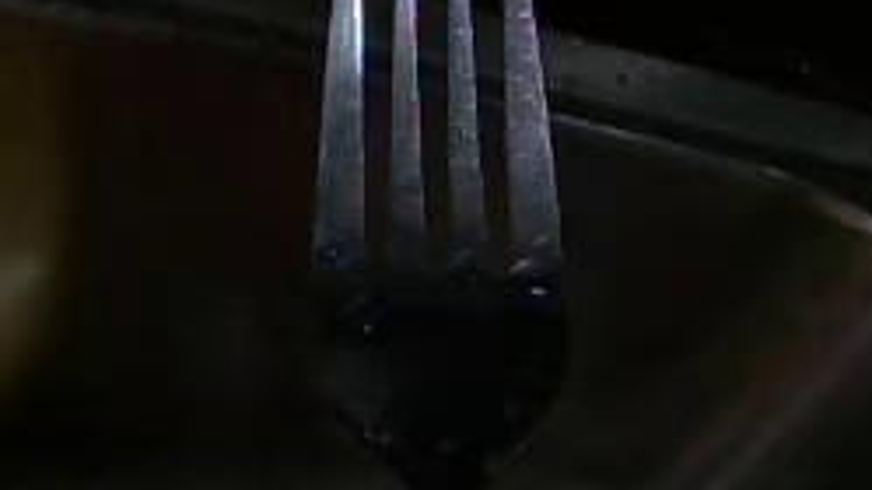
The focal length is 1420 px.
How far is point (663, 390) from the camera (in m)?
0.499
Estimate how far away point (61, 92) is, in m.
0.341
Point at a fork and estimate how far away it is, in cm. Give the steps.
Position in the image: (432, 260)
Endpoints: (339, 410), (552, 397)
Span in pixels = √((552 − 339)² + (410 − 397)²) = 213 px
Physical span ≈ 1.8 cm
Depth = focal length × physical span / span in pixels = 1420 × 1.8 / 213 = 12.0 cm
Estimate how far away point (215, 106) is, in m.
0.365
